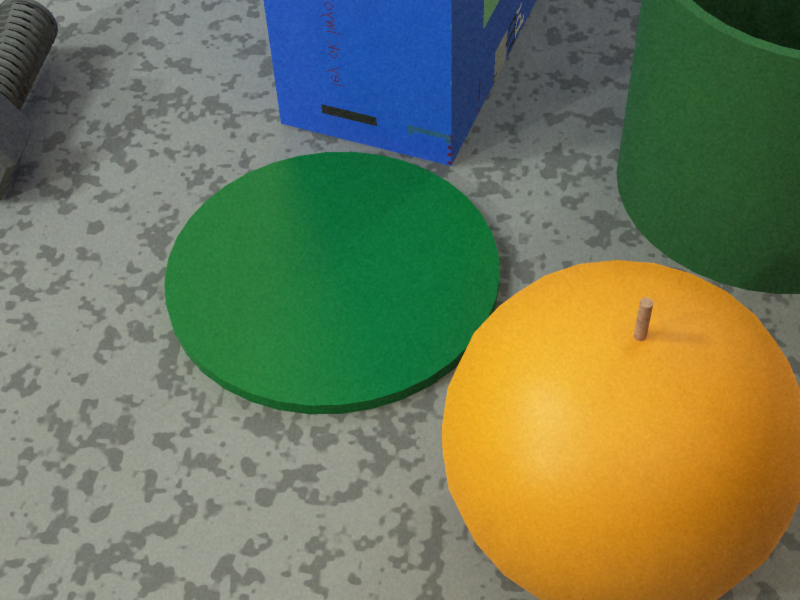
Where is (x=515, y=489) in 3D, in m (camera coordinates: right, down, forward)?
(0.022, 0.036, 0.235)

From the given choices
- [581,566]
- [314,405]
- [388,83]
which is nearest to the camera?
[581,566]

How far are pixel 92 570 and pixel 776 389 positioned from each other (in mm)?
160

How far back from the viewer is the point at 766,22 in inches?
14.33

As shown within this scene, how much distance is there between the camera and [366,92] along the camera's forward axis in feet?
1.17

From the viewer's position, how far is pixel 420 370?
0.32m

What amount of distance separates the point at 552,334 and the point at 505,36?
6.84 inches

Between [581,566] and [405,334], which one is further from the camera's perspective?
[405,334]

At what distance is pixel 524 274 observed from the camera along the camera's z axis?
0.34 metres

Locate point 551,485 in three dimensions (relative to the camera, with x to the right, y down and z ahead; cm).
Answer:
(2.9, 3.5, 23.0)

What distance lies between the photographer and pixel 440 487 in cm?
29.7

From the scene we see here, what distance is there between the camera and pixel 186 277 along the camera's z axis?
33.8 centimetres

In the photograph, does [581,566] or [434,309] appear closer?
[581,566]

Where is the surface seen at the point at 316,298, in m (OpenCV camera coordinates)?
(-0.023, 0.000, 0.331)

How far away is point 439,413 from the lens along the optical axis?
1.020 feet

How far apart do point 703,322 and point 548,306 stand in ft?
0.10

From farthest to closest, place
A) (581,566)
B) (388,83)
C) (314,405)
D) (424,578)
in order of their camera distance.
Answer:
(388,83) → (314,405) → (424,578) → (581,566)

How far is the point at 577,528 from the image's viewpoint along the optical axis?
0.23 metres

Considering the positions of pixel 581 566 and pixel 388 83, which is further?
pixel 388 83

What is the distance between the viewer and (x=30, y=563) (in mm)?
287

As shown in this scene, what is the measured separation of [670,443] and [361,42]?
0.542 ft

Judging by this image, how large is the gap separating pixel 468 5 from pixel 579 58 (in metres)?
0.07

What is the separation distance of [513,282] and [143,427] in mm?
107
